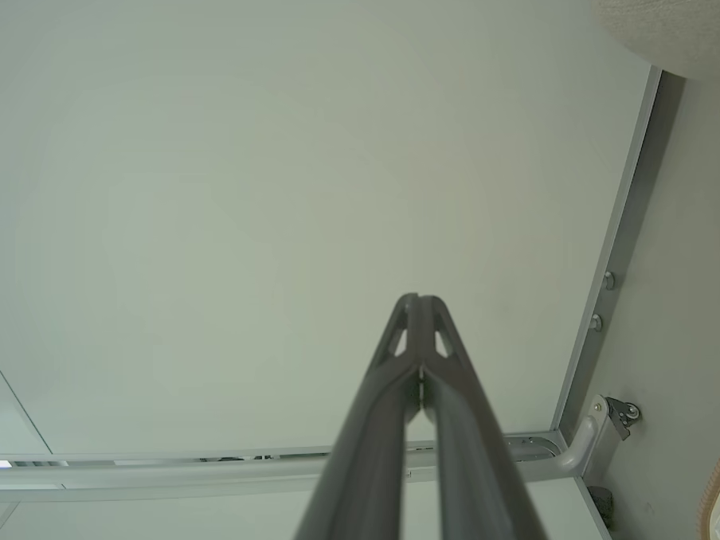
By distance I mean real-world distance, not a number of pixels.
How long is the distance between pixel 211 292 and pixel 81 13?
43.2 cm

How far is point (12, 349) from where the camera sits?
76.8cm

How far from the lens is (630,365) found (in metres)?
0.70

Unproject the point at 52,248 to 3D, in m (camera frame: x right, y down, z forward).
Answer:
(-0.497, -0.035, 0.679)

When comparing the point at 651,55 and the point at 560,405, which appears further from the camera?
the point at 560,405

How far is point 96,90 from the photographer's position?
22.61 inches

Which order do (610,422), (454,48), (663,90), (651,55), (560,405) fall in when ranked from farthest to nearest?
(560,405), (610,422), (663,90), (454,48), (651,55)

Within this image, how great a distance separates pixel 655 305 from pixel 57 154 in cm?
99.1

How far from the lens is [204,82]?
0.58 meters

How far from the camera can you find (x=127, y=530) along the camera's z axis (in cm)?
72.3

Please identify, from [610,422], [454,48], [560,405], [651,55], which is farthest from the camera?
[560,405]

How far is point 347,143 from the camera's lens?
0.61 m

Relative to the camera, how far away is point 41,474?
79.9 cm

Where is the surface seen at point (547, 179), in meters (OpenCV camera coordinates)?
(0.311, -0.150, 0.614)

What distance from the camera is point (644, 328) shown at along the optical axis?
2.147ft

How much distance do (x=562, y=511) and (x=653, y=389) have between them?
29.2cm

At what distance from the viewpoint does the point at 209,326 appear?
0.75m

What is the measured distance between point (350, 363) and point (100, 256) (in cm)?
47.3

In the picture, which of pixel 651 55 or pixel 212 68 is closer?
pixel 651 55

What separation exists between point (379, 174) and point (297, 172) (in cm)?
12.9

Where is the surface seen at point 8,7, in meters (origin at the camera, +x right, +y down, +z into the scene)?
(-0.457, -0.342, 0.529)

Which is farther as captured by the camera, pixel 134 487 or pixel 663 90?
pixel 134 487

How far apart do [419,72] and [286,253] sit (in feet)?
1.18
